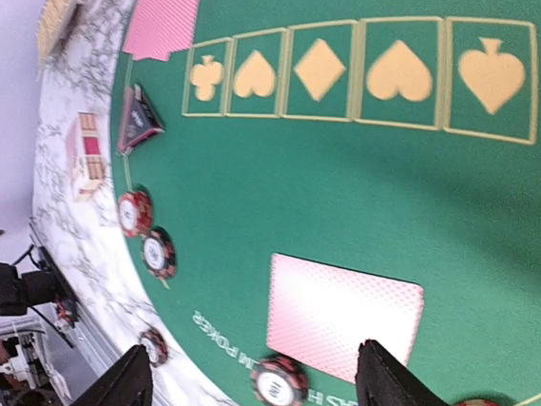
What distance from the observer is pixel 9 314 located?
400 millimetres

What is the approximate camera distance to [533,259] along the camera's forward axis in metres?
0.111

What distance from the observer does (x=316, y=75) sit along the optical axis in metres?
0.169

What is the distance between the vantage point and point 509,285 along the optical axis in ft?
0.387

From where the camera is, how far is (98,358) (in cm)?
41.0

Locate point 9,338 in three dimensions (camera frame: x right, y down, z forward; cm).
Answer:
(-112.8, 60.7, 102.7)

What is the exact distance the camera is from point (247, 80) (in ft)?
0.648

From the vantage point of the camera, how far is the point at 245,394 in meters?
0.220

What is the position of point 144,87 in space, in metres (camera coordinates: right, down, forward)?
(-0.114, -0.104, 0.269)

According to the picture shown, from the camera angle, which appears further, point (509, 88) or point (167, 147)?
point (167, 147)

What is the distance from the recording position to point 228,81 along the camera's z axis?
0.206 m

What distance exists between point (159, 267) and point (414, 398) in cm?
23.5

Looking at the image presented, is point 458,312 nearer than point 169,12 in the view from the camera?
Yes

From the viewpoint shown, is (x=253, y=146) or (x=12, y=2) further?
(x=12, y=2)

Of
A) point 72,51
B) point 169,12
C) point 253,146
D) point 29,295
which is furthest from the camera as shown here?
point 29,295

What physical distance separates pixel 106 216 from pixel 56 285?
26.1 cm

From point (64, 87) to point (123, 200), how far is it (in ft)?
0.963

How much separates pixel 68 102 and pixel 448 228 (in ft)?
1.601

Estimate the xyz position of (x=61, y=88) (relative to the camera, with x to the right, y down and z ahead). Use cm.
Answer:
(-33.3, -18.3, 42.7)

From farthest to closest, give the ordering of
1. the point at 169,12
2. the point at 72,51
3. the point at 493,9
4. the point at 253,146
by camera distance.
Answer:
the point at 72,51 > the point at 169,12 > the point at 253,146 > the point at 493,9

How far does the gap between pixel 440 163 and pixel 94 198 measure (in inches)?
14.20

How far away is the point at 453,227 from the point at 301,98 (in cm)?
10.4

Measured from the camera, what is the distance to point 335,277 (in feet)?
0.563
